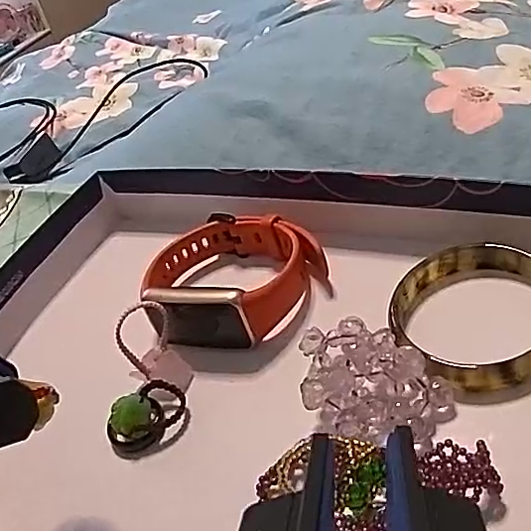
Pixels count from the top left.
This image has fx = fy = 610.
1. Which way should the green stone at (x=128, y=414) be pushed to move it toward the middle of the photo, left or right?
Right.
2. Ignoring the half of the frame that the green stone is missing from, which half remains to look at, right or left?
Left.
